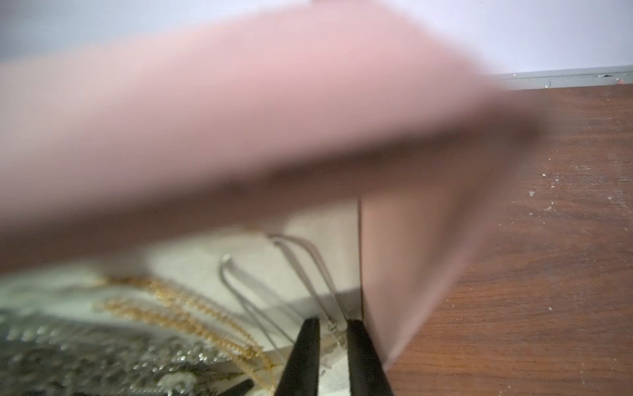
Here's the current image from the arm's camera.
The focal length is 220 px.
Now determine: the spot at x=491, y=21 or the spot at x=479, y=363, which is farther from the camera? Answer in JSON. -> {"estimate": "spot at x=491, y=21"}
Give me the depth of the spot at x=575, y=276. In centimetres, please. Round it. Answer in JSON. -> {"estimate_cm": 24}
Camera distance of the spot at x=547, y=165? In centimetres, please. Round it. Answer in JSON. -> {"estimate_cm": 29}
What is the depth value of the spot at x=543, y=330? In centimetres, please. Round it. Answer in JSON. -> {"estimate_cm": 22}
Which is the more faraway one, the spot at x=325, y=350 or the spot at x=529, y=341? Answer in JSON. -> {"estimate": "spot at x=529, y=341"}
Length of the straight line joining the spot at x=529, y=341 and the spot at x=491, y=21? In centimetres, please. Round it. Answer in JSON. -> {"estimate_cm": 35}
